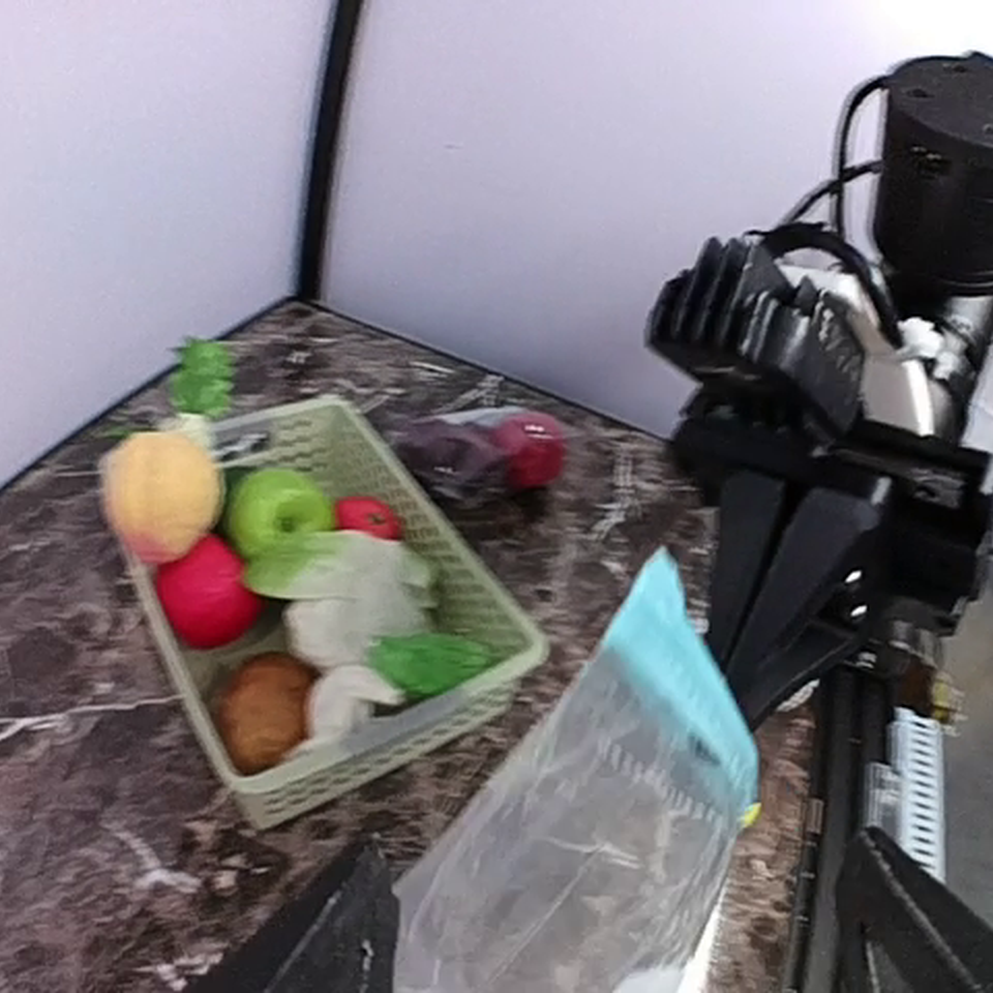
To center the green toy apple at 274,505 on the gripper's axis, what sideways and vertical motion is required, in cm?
left by 21.5 centimeters, down by 8.8 centimeters
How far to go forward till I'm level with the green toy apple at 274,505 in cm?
about 32.1 centimeters
